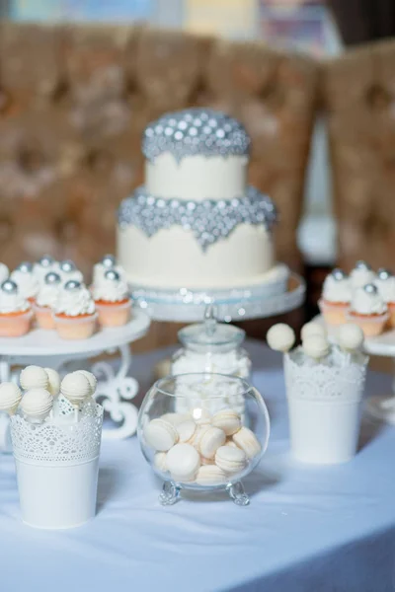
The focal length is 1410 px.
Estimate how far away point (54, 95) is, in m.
2.839
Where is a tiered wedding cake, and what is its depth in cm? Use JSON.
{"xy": [198, 209], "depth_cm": 216.4}
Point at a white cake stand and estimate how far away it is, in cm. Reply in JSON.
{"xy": [221, 299], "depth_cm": 210.6}
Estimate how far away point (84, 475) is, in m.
1.667
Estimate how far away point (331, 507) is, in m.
1.741
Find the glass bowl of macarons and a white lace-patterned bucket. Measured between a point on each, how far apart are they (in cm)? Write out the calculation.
Glass bowl of macarons: pixel (202, 433), depth: about 168.0 cm
White lace-patterned bucket: pixel (57, 470), depth: about 165.0 cm
Difference across the image: about 17.4 cm
Depth difference = 168.0 - 165.0 = 3.0 cm
Distance = sqrt(difference across the image^2 + depth difference^2) = sqrt(17.4^2 + 3.0^2) = 17.7 cm
